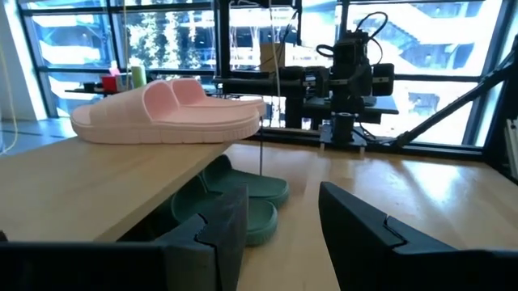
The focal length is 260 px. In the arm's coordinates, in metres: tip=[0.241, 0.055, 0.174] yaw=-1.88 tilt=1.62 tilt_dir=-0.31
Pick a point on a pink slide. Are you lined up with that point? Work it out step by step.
Pink slide: at (169, 117)
Spot straight below the gripper: (280, 283)
Offset right in the image ≈ -0.121 m
Offset up in the image ≈ 0.210 m
Image right, in the arm's axes = (cos(yaw), sin(yaw)) = (cos(-1.88), sin(-1.88)) = (-0.304, -0.953)
Image up, in the arm's axes = (-sin(yaw), cos(yaw)) = (0.953, -0.304)
Move = offset right * image right + offset up * image up = -0.121 * (-0.304, -0.953) + 0.210 * (0.953, -0.304) = (0.237, 0.051) m
New position = tip + move = (0.241, 0.055) + (0.237, 0.051) = (0.478, 0.106) m
Length of the move = sqrt(0.237^2 + 0.051^2) = 0.242 m
Lined up (within 0.02 m)? 0.242 >= 0.02, so no
